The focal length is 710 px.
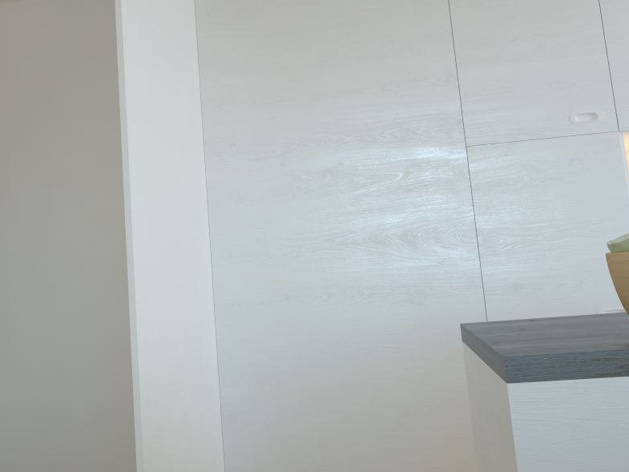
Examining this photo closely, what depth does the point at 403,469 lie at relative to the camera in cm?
290

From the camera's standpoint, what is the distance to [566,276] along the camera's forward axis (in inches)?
113

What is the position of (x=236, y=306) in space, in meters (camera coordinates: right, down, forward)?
(-0.32, 0.29, 2.99)

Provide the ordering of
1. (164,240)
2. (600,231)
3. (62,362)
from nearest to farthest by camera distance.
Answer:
(164,240) < (600,231) < (62,362)

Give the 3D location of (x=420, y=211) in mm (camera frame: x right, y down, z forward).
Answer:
(432, -104, 2931)

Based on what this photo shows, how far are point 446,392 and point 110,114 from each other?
7.17ft

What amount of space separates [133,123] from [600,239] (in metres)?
1.87

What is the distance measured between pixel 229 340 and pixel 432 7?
5.37ft

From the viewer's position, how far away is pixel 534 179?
2895mm

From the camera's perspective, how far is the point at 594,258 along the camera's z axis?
2864 mm

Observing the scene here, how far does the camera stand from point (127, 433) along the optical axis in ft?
11.9

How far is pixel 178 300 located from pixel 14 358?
1687mm

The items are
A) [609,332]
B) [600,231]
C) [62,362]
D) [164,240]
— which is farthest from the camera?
[62,362]

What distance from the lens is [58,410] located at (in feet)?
12.0

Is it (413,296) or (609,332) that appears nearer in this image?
(609,332)

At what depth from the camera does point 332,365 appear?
9.65ft

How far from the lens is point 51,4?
12.3ft

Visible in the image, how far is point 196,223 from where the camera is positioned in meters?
2.80

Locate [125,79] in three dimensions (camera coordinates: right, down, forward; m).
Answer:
(-0.57, -0.47, 2.07)

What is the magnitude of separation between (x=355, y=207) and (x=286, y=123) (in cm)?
46

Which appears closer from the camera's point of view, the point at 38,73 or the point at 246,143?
the point at 246,143

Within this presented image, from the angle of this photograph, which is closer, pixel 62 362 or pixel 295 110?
pixel 295 110

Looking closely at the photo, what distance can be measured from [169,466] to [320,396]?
84cm
